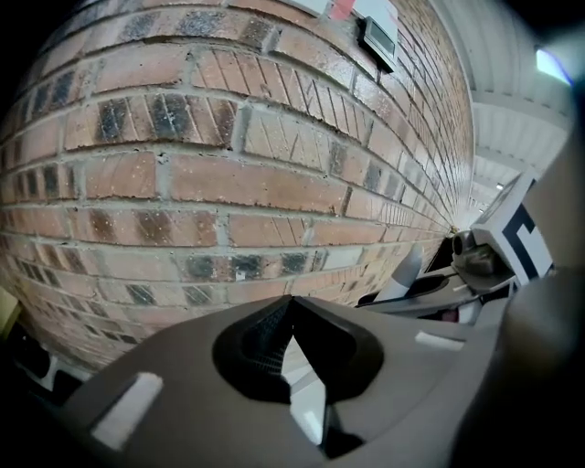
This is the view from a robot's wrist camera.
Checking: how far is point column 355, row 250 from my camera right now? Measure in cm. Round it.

About 30 centimetres.

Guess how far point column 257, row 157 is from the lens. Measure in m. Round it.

About 0.14 metres.

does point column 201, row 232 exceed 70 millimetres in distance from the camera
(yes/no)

Yes.

